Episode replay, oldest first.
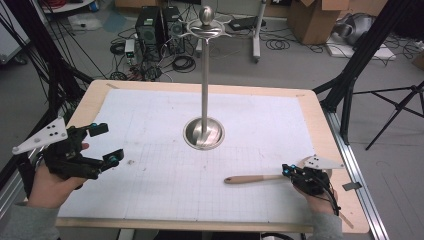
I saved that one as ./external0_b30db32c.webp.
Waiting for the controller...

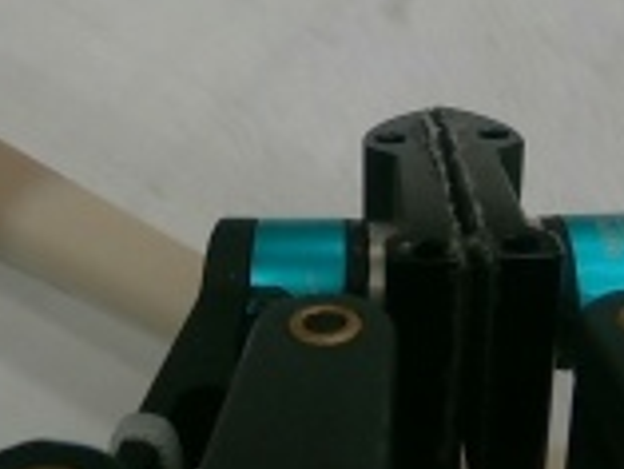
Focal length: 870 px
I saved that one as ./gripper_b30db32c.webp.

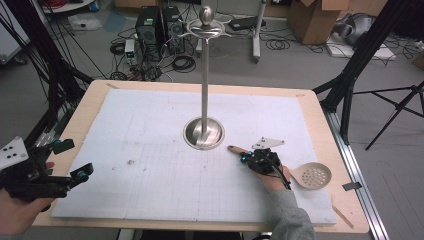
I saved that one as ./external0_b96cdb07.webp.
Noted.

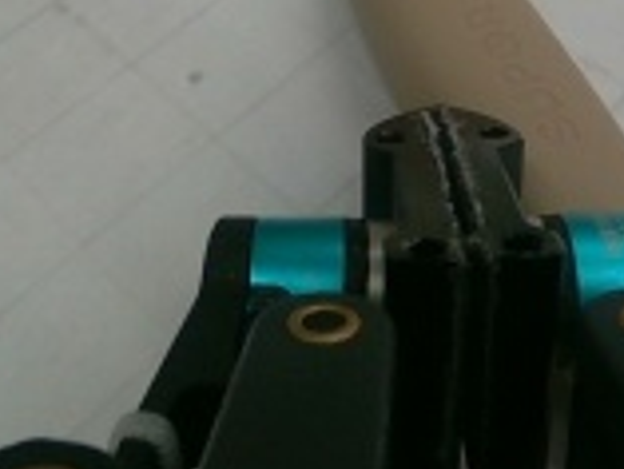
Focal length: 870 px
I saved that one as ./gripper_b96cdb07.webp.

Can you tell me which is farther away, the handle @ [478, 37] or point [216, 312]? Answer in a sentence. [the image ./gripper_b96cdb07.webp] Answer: Of the handle @ [478, 37] and point [216, 312], the one farther from the camera is the handle @ [478, 37].
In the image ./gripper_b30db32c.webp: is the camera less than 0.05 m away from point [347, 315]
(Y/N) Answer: N
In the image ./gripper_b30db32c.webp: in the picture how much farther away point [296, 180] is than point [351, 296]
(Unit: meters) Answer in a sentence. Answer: The depth of point [296, 180] exceeds that of point [351, 296] by 0.081 m.
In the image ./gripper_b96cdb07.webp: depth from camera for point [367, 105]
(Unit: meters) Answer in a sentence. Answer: The range from the camera to point [367, 105] is 0.125 m.
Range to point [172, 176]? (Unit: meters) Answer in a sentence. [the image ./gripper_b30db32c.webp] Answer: The depth of point [172, 176] is 0.159 m.
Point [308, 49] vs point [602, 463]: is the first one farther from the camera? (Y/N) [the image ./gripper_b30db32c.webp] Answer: Y
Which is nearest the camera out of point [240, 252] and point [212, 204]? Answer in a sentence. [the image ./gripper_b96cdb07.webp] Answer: Between point [212, 204] and point [240, 252], the nearer to the camera turns out to be point [240, 252].
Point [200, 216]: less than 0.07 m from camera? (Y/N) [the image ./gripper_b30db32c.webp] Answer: N
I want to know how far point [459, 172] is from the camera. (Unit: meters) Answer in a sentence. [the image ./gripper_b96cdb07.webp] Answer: Along the camera's viewing axis, point [459, 172] is 0.083 m out.
